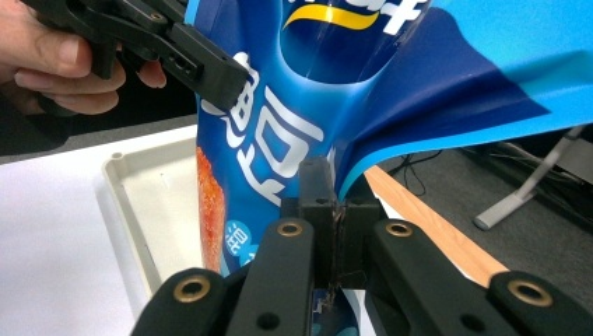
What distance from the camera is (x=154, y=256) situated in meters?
0.357

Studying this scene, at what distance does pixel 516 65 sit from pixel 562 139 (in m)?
1.731

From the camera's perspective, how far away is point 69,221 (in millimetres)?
378

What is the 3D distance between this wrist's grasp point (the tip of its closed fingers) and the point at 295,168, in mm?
14

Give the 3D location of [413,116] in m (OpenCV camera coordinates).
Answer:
(0.029, -0.013, 0.076)

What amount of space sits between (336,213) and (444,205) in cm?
154.2

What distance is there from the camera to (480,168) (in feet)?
5.673

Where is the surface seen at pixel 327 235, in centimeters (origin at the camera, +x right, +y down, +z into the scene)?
(0.8, 1.8, 8.1)

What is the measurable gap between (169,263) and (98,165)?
216 millimetres

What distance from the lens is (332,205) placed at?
3.15 inches

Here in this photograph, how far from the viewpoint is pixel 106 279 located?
0.330 m

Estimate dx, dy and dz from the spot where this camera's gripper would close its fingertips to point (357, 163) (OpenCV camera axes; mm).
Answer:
(8, -8, -28)

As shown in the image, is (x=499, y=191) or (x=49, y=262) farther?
(x=499, y=191)

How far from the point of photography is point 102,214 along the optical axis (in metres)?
0.393

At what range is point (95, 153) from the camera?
476 mm

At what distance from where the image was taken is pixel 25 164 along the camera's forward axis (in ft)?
1.438

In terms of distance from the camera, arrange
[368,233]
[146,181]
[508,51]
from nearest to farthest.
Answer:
[508,51], [368,233], [146,181]

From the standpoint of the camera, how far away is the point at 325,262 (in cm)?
8.2

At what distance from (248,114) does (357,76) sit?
0.050 meters

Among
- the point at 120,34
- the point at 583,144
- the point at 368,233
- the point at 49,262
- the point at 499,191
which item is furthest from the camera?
the point at 499,191

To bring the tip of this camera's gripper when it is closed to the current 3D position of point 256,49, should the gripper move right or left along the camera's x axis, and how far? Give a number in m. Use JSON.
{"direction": "left", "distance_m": 0.027}

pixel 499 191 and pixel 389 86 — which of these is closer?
pixel 389 86

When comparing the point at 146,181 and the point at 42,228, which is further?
the point at 146,181

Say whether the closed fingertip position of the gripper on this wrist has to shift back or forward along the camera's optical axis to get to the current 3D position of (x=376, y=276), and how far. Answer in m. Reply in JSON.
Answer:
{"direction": "back", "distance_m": 0.037}

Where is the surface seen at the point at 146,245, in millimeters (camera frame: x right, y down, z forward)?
(-181, 94, 366)

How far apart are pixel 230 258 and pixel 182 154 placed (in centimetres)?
35.2
